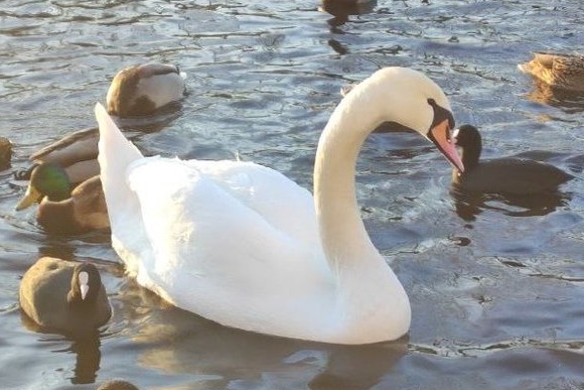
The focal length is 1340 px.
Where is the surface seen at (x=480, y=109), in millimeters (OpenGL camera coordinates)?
(1805, 819, -12813)

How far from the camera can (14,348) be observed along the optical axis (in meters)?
8.23

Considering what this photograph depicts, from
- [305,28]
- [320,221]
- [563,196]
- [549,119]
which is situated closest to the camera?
[320,221]

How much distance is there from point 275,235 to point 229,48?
21.1 feet

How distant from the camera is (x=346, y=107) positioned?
25.9 feet

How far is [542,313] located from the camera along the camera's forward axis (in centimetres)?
847

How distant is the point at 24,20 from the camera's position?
50.1ft

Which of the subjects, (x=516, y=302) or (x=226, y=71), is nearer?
(x=516, y=302)

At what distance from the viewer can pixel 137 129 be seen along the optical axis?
1235cm

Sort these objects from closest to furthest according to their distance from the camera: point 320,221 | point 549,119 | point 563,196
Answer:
point 320,221 < point 563,196 < point 549,119

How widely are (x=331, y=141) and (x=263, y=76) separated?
5.69m

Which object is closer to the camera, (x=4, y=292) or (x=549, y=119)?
(x=4, y=292)

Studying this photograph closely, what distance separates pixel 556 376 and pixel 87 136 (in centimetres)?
501

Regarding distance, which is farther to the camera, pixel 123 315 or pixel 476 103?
pixel 476 103

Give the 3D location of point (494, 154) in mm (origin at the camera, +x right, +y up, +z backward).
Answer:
(1777, 354, -11721)

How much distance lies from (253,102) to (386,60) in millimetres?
1898

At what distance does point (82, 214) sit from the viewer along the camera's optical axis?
33.3 feet

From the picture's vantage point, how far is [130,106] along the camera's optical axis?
1236 cm

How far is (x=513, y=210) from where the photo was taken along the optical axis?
10.6 meters

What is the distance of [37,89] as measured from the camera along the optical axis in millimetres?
13149

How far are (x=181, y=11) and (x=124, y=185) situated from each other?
21.8ft

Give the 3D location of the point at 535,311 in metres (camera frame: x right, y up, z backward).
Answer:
(1.55, -0.74, -8.49)

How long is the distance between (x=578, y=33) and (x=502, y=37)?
0.94m
